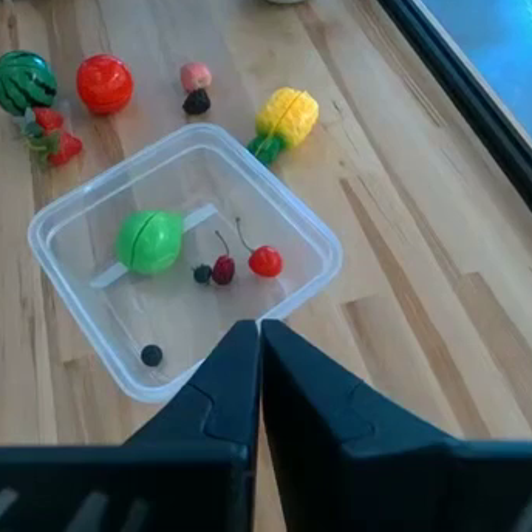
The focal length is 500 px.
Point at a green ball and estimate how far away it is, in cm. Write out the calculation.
Pixel: (149, 238)
Edge pixels: (116, 242), (181, 242)
Span in the image = 181 - 116 = 65 px
Actual span ~ 5.0 cm
Distance = focal length * actual span / span in the image = 500 * 5.0 / 65 = 38.5 cm
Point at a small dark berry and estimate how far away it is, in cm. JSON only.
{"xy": [152, 354], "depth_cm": 36.5}
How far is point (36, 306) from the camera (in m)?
0.398
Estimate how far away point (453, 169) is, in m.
0.443
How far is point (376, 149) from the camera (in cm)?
46.0
